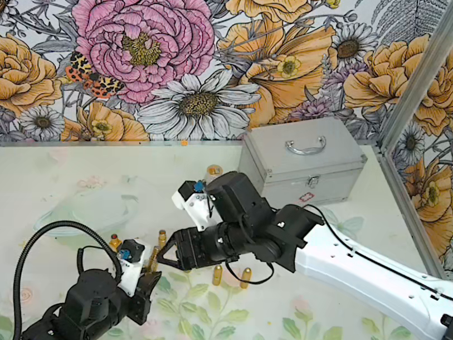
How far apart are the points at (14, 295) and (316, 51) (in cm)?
87.5
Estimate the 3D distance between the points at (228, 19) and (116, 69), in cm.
30.1
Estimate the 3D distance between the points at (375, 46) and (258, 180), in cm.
44.4
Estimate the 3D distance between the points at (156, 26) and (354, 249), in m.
0.702
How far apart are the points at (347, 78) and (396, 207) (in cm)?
36.3
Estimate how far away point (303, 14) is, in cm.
98.0
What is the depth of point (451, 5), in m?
0.954
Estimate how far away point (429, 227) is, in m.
1.097
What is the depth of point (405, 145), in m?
1.208
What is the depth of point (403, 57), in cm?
107.0
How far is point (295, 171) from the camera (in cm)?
99.6
